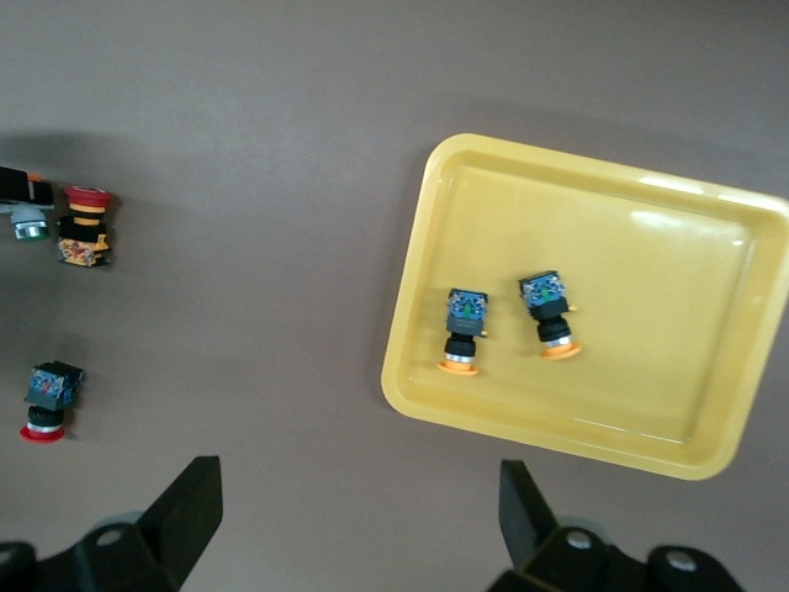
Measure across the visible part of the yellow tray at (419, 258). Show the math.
Real span ≈ 26.2 cm
Opposite edges: (560, 450), (620, 166)
Span in the image = sqrt((620 - 560)^2 + (450 - 166)^2) = 290 px
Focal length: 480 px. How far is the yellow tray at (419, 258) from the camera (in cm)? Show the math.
Distance = focal length * real span / span in the image = 480 * 26.2 / 290 = 43.4 cm
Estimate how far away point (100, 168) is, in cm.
47.5
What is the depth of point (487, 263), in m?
0.45
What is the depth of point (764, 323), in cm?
41.2
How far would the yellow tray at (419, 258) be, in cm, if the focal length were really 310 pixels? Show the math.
Distance = focal length * real span / span in the image = 310 * 26.2 / 290 = 28.0 cm
